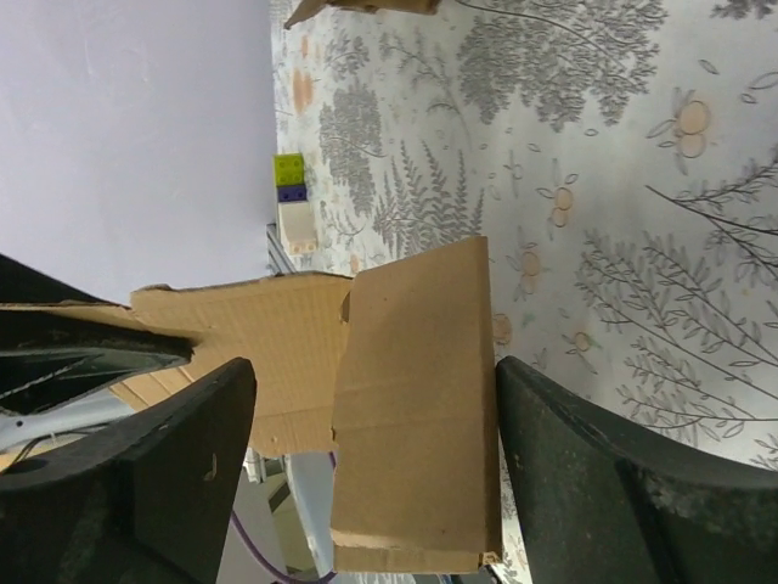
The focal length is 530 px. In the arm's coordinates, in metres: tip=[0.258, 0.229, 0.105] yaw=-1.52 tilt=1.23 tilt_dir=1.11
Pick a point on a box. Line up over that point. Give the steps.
Box: pixel (366, 347)
Spot straight below the gripper: (409, 355)
Error right in the image: about -0.015 m
Error up in the image: about -0.003 m
Image right, in the arm's axes = (cos(yaw), sin(yaw)) = (cos(-1.52), sin(-1.52)) = (0.051, -0.999)
Image up, in the arm's axes = (-sin(yaw), cos(yaw)) = (0.999, 0.051)
Move = error right * image right + error up * image up = -0.015 * (0.051, -0.999) + (-0.003) * (0.999, 0.051) = (-0.004, 0.015) m
New position = tip + move = (0.258, 0.229) + (-0.004, 0.015) = (0.254, 0.244) m
Distance to move = sqrt((-0.004)^2 + 0.015^2) = 0.016 m
Lined up already (within 0.02 m)? 0.016 < 0.02, so yes
